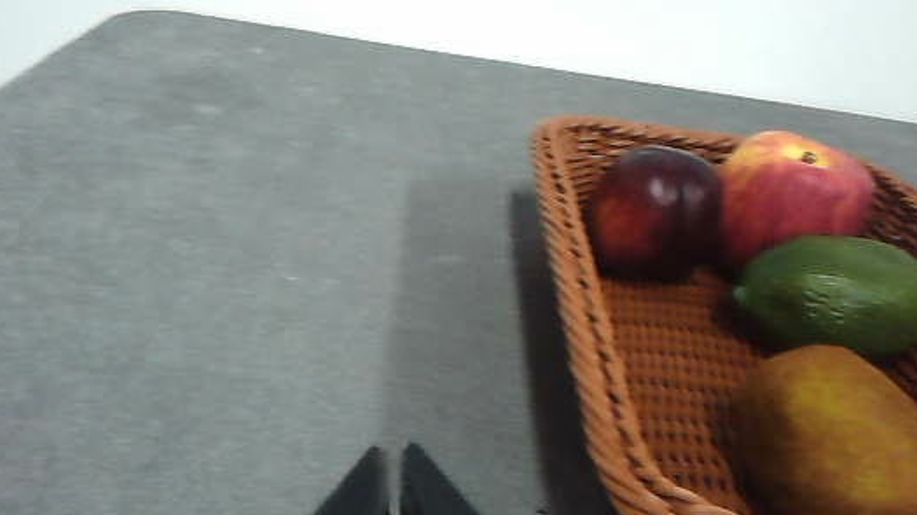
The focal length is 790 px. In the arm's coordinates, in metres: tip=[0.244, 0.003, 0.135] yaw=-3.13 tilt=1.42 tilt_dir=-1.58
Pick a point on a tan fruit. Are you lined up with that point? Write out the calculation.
Tan fruit: at (841, 444)
Going straight down, the gripper lands: below the image
Offset right in the image: about 0.144 m
Offset up in the image: about 0.095 m
Image right, in the arm's axes = (cos(yaw), sin(yaw)) = (cos(-3.13), sin(-3.13)) = (-1.000, -0.012)
Image up, in the arm's axes = (-sin(yaw), cos(yaw)) = (0.012, -1.000)
Move = offset right * image right + offset up * image up = 0.144 * (-1.000, -0.012) + 0.095 * (0.012, -1.000) = (-0.143, -0.097) m
Goal = tip + move = (0.244, 0.003) + (-0.143, -0.097) = (0.101, -0.094) m
Distance to move = sqrt((-0.143)^2 + (-0.097)^2) = 0.173 m
Lined up (within 0.02 m)? 0.173 >= 0.02, so no
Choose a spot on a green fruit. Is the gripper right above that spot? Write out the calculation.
Green fruit: at (835, 292)
Going straight down, the gripper lands: below the image
Offset right in the image: about 0.187 m
Offset up in the image: about 0.188 m
Image right, in the arm's axes = (cos(yaw), sin(yaw)) = (cos(-3.13), sin(-3.13)) = (-1.000, -0.012)
Image up, in the arm's axes = (-sin(yaw), cos(yaw)) = (0.012, -1.000)
Move = offset right * image right + offset up * image up = 0.187 * (-1.000, -0.012) + 0.188 * (0.012, -1.000) = (-0.185, -0.190) m
Goal = tip + move = (0.244, 0.003) + (-0.185, -0.190) = (0.059, -0.187) m
Distance to move = sqrt((-0.185)^2 + (-0.190)^2) = 0.265 m
Lined up (within 0.02 m)? 0.265 >= 0.02, so no
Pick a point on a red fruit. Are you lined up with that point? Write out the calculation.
Red fruit: at (795, 191)
Going straight down, the gripper lands: below the image
Offset right in the image: about 0.188 m
Offset up in the image: about 0.243 m
Image right, in the arm's axes = (cos(yaw), sin(yaw)) = (cos(-3.13), sin(-3.13)) = (-1.000, -0.012)
Image up, in the arm's axes = (-sin(yaw), cos(yaw)) = (0.012, -1.000)
Move = offset right * image right + offset up * image up = 0.188 * (-1.000, -0.012) + 0.243 * (0.012, -1.000) = (-0.185, -0.245) m
Goal = tip + move = (0.244, 0.003) + (-0.185, -0.245) = (0.059, -0.242) m
Distance to move = sqrt((-0.185)^2 + (-0.245)^2) = 0.307 m
Lined up (within 0.02 m)? 0.307 >= 0.02, so no
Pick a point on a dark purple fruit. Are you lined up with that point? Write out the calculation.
Dark purple fruit: at (655, 212)
Going straight down, the gripper lands: below the image
Offset right in the image: about 0.126 m
Offset up in the image: about 0.240 m
Image right, in the arm's axes = (cos(yaw), sin(yaw)) = (cos(-3.13), sin(-3.13)) = (-1.000, -0.012)
Image up, in the arm's axes = (-sin(yaw), cos(yaw)) = (0.012, -1.000)
Move = offset right * image right + offset up * image up = 0.126 * (-1.000, -0.012) + 0.240 * (0.012, -1.000) = (-0.123, -0.242) m
Goal = tip + move = (0.244, 0.003) + (-0.123, -0.242) = (0.121, -0.239) m
Distance to move = sqrt((-0.123)^2 + (-0.242)^2) = 0.271 m
Lined up (within 0.02 m)? 0.271 >= 0.02, so no
